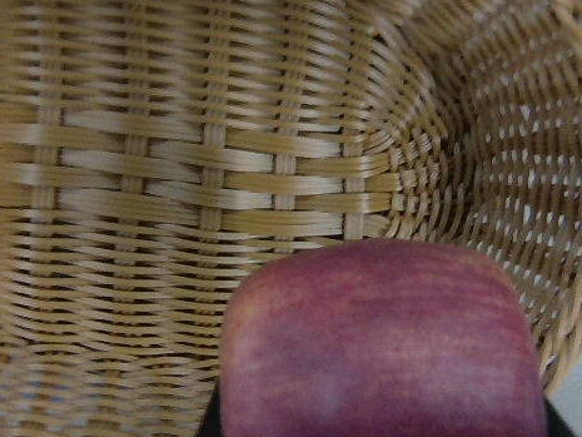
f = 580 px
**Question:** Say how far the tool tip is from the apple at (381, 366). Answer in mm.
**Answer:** 28

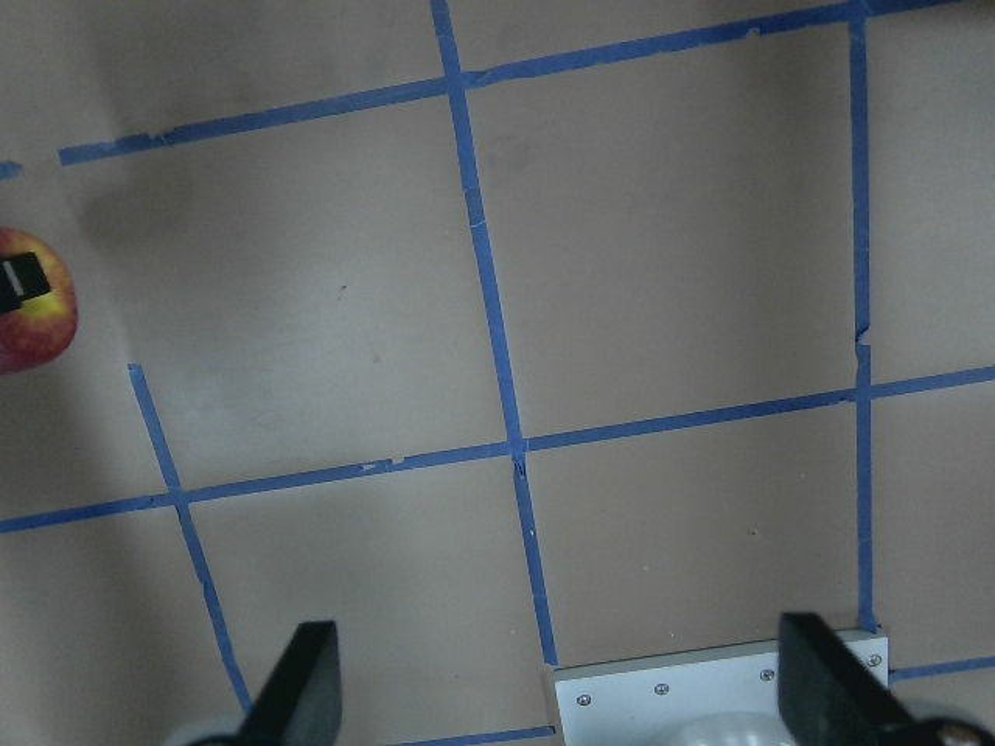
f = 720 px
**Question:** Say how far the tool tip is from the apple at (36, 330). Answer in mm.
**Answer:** 342

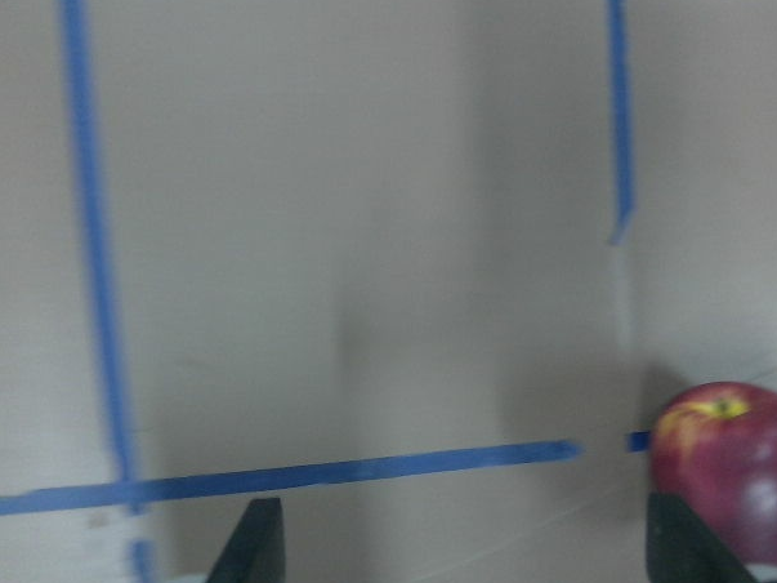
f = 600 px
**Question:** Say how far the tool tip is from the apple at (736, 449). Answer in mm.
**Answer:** 178

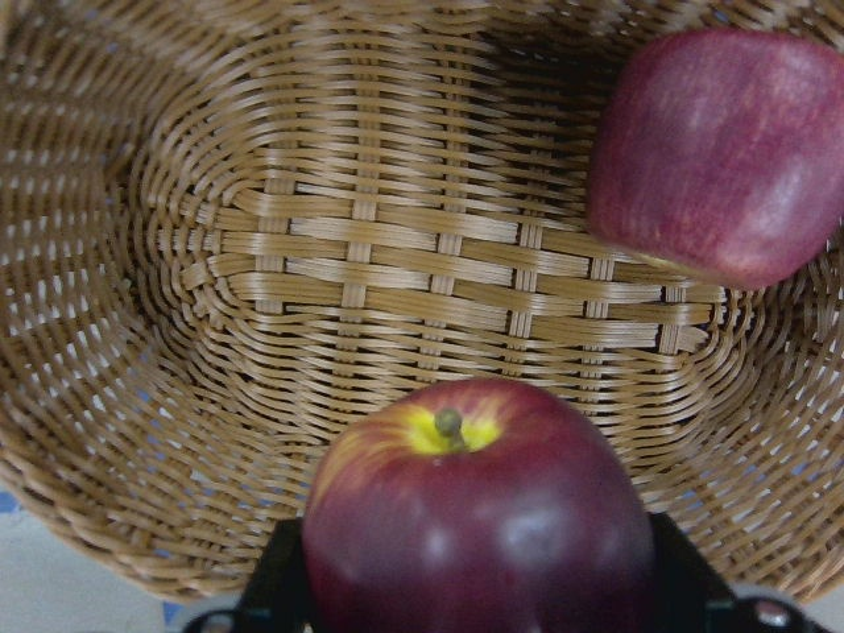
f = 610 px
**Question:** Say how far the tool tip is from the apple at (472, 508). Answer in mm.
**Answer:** 42

